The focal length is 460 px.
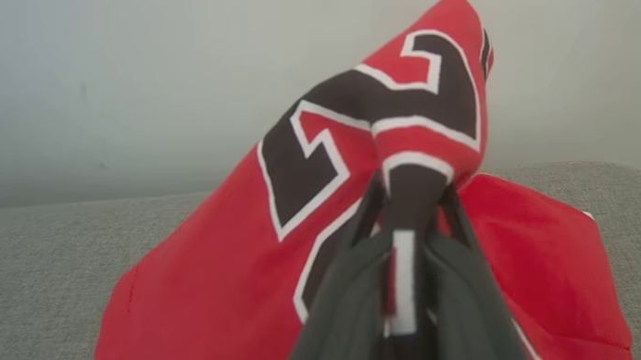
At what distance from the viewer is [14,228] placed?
26.5 cm

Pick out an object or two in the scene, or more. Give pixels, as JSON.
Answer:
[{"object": "garment", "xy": [203, 316]}]

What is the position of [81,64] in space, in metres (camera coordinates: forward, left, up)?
(0.382, 0.178, 0.089)

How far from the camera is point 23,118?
1.404 ft

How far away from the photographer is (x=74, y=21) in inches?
13.84

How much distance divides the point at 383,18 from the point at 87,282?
25.2 cm

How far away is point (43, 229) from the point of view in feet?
0.865

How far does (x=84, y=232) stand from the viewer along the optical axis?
261 millimetres

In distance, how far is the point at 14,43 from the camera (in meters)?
0.365

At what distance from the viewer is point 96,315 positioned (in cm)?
23.3

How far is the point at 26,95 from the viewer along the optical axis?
406 mm

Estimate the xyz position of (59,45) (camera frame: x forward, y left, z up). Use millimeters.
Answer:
(368, 187, 99)
